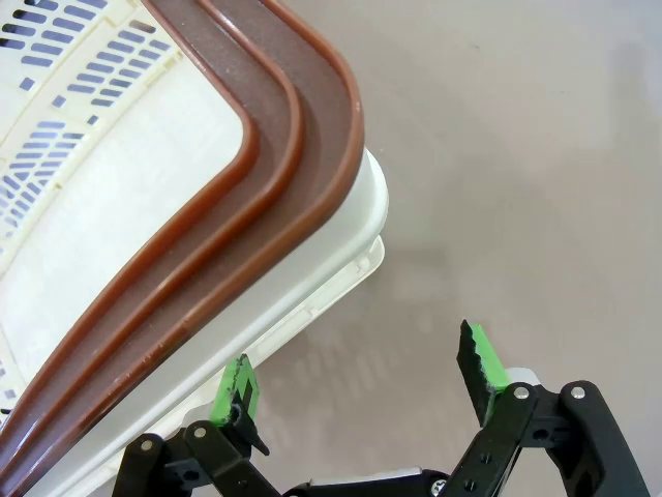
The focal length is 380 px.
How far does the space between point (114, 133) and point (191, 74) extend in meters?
0.087

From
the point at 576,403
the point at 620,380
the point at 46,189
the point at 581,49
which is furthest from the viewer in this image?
the point at 46,189

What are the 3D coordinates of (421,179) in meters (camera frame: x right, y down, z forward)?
(0.060, -0.050, 0.244)

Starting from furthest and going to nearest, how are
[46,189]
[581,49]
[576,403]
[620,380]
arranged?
1. [46,189]
2. [581,49]
3. [620,380]
4. [576,403]

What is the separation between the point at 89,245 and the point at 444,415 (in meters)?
0.312

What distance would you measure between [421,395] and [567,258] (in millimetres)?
137

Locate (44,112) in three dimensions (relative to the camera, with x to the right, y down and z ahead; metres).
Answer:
(-0.220, -0.109, 0.212)

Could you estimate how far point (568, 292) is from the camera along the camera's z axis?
223 mm

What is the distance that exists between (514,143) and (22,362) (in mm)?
496

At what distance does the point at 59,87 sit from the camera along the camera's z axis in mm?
206

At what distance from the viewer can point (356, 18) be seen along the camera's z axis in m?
0.261

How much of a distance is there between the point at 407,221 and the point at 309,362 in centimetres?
11.5

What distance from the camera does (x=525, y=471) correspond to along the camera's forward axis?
0.216 m

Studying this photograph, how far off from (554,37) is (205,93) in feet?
0.959

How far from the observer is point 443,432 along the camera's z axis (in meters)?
0.229

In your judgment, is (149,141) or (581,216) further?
(149,141)

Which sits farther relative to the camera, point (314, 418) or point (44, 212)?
point (44, 212)

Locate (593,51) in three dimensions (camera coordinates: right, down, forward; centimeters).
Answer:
(22.1, -17.2, 22.9)

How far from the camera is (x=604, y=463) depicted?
0.066 meters

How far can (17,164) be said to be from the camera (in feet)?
0.733

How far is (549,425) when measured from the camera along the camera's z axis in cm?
8.8

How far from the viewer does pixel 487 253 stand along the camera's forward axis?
0.767 ft
